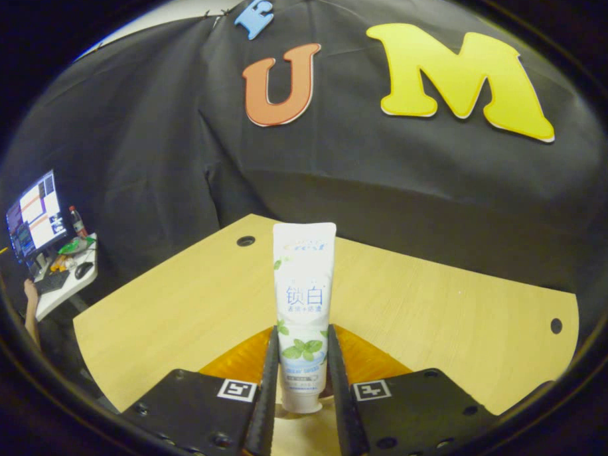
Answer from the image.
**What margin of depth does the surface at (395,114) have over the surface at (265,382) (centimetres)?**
Just about 27.4 cm.

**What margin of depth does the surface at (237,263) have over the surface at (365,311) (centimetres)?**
Just about 16.2 cm.

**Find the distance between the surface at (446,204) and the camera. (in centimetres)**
35.4 cm, roughly.

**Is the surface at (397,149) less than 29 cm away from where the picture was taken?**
nope

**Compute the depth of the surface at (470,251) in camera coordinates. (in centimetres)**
It's 35.1 cm away.

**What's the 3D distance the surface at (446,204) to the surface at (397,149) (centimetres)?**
Around 16.0 cm, point to point.

